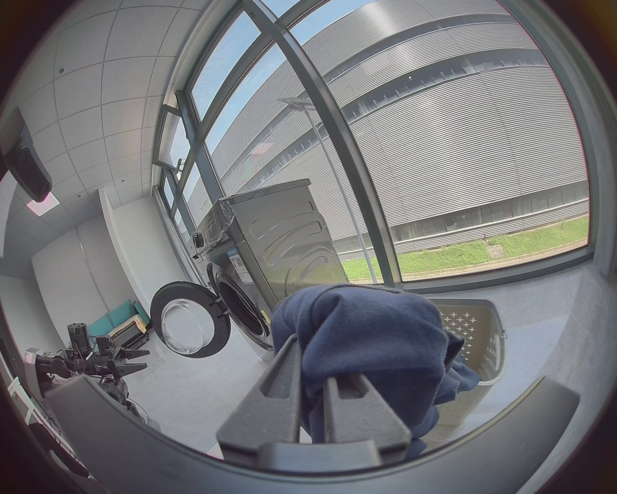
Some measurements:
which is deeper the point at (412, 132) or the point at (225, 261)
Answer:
The point at (412, 132).
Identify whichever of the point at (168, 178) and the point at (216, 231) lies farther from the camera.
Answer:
The point at (168, 178).
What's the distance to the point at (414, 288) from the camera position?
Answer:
Around 89.7 cm.
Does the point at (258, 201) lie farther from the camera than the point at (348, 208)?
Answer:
Nope.
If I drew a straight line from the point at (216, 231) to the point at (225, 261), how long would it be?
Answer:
Around 11.0 cm.
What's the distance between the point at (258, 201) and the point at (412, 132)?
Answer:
Around 81.1 cm.
